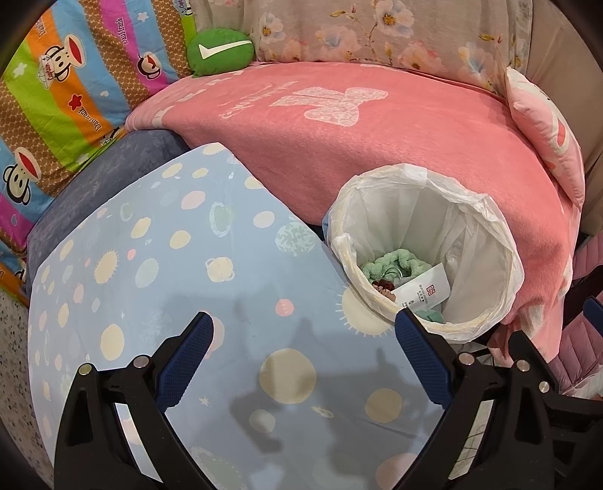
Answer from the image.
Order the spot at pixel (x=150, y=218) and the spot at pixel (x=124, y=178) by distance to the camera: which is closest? The spot at pixel (x=150, y=218).
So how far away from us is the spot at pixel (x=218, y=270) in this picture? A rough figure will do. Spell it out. Two hundred sixty-four millimetres.
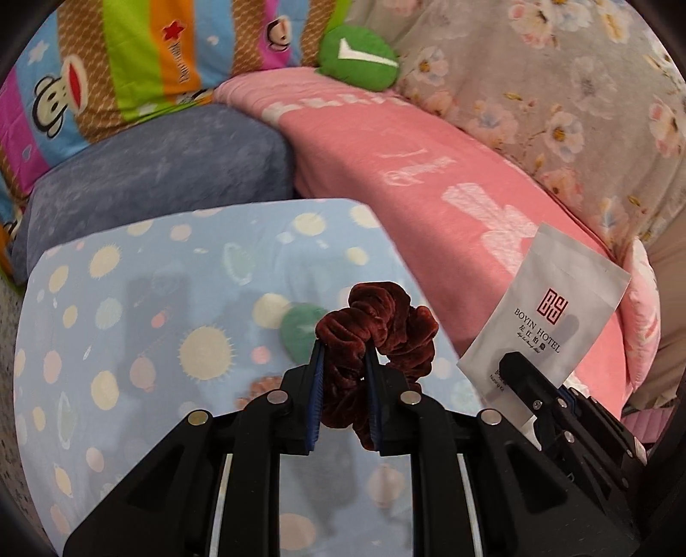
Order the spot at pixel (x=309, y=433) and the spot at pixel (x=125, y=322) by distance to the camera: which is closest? The spot at pixel (x=309, y=433).
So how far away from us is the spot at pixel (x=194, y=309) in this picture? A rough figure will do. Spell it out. Two hundred seventy-six millimetres.
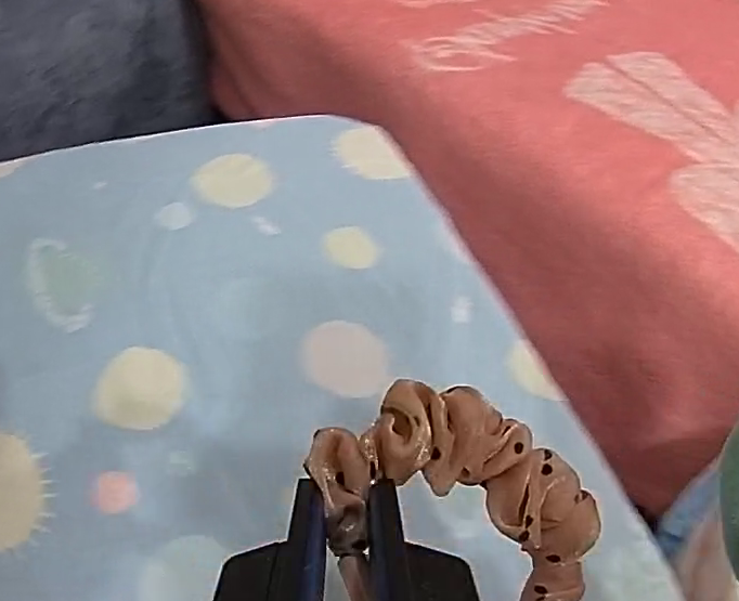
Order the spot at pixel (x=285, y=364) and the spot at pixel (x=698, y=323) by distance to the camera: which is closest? The spot at pixel (x=285, y=364).
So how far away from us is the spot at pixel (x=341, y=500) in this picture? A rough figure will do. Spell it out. One hundred fourteen millimetres.
